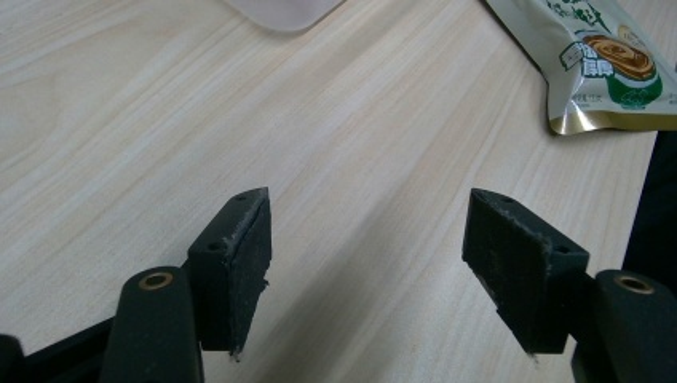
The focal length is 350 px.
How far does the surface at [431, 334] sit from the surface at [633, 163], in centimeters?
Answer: 15.5 centimeters
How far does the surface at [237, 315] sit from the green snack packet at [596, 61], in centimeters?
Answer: 21.6 centimeters
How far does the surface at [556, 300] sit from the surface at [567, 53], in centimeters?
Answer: 17.7 centimeters
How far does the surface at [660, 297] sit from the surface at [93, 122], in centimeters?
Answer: 18.4 centimeters
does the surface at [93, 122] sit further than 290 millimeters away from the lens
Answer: No.
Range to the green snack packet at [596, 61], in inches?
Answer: 7.2 inches from the camera.
